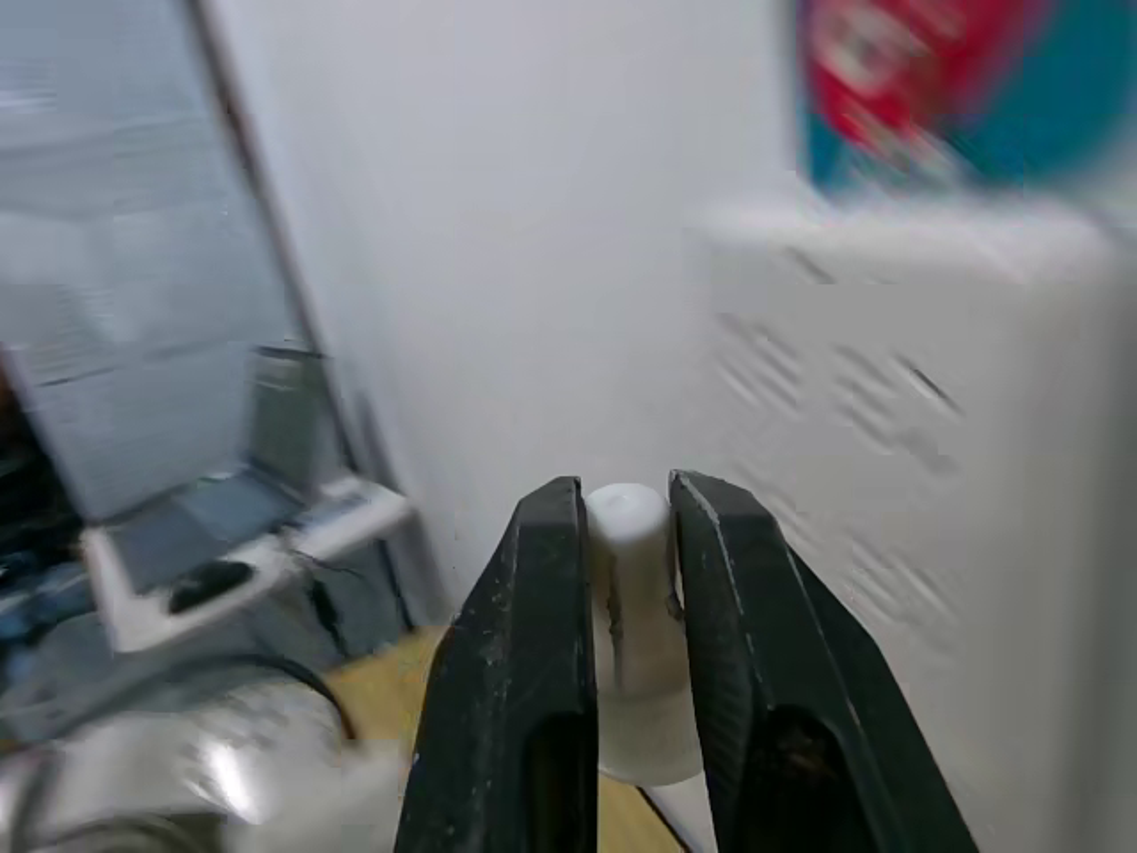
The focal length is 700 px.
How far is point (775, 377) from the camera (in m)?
0.155
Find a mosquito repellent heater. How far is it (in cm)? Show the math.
Position in the image: (633, 658)
Edge pixels: (619, 483), (653, 787)
Span in the image = sqrt((653 - 619)^2 + (787 - 483)^2) = 306 px
Physical span ≈ 4.5 cm
Distance = focal length * physical span / span in the image = 700 * 4.5 / 306 = 10.3 cm
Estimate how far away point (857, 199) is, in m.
0.128
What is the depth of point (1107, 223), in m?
0.091
